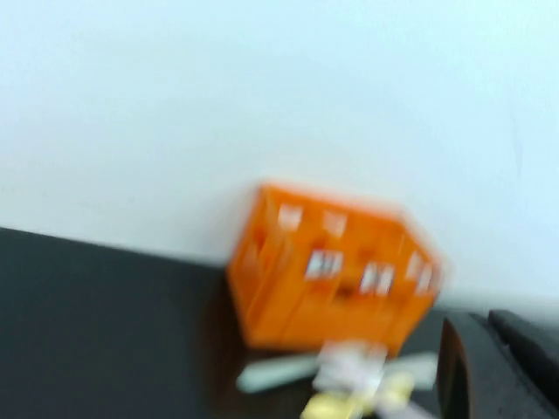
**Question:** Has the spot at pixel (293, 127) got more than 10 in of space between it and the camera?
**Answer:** Yes.

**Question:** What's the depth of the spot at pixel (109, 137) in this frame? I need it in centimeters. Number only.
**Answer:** 53

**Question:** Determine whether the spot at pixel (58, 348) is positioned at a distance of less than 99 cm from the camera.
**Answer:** Yes.

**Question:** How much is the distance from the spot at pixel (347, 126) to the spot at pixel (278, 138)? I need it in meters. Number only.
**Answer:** 0.08

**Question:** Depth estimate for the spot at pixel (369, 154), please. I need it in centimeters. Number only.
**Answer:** 62

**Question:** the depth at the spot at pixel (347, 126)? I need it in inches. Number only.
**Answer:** 23

